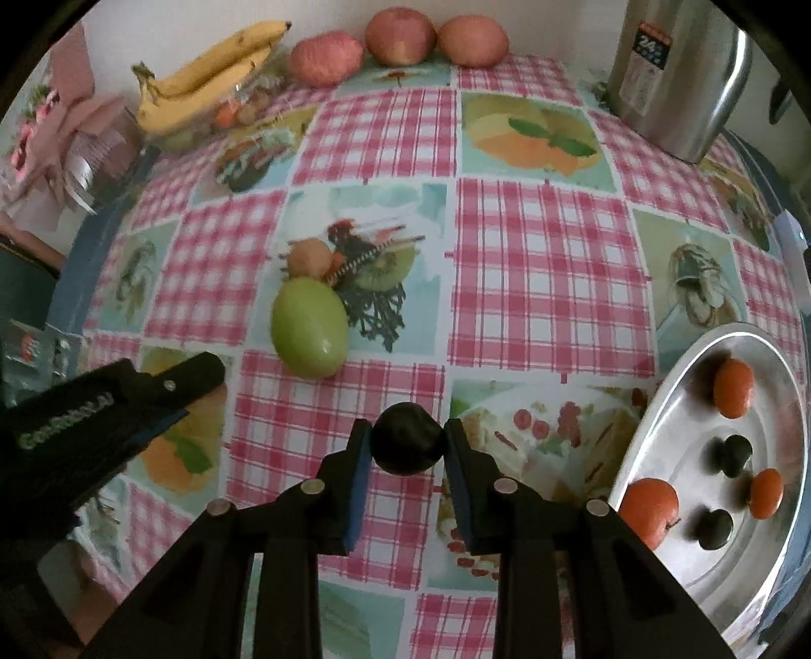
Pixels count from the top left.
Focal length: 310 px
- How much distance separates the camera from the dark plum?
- Approx. 110mm.
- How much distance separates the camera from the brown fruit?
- Approx. 160mm.
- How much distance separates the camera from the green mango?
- Approx. 134mm.
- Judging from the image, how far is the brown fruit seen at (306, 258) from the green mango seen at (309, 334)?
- Approx. 51mm.
